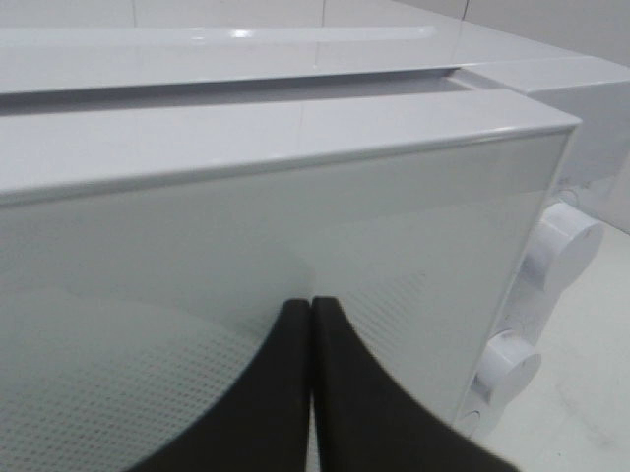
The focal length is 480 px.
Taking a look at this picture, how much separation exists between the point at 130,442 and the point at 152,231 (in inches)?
2.21

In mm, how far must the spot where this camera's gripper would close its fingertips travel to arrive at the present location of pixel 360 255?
25

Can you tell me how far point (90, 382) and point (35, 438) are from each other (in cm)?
1.6

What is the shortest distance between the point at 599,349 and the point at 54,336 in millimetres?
458

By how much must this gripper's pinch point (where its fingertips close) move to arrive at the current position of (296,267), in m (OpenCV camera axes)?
(-0.004, -0.019, -0.005)

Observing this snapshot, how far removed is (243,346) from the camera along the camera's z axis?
119mm

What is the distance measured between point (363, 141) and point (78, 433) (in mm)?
90

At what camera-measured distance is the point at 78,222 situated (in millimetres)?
86

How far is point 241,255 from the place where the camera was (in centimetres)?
10.6

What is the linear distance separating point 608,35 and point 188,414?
0.604 m

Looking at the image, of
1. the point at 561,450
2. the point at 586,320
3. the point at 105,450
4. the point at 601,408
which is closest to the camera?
the point at 105,450

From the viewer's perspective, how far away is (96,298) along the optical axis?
94mm

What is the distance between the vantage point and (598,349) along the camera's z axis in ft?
1.400

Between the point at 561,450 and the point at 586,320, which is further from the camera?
the point at 586,320

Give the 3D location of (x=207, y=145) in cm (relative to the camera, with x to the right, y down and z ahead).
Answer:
(-2.2, -1.4, 9.9)

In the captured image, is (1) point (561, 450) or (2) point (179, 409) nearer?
(2) point (179, 409)

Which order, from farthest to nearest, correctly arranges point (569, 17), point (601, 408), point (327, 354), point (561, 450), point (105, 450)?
point (569, 17)
point (601, 408)
point (561, 450)
point (105, 450)
point (327, 354)

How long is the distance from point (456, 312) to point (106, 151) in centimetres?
12.1

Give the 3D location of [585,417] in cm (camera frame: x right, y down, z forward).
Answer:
(20.2, 15.1, 36.4)

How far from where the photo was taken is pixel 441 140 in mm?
120

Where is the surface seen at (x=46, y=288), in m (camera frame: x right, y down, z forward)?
(-0.048, 0.013, 0.088)

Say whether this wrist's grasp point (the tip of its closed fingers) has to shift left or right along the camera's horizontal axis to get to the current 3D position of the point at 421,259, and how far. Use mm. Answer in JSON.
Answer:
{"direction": "right", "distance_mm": 31}

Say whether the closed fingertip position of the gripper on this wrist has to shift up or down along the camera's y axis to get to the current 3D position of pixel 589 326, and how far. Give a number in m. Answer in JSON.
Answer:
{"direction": "down", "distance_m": 0.072}

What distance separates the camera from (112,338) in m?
0.100

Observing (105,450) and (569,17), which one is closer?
(105,450)

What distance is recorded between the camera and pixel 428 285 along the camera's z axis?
14.7 cm

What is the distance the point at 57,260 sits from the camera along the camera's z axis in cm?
8.7
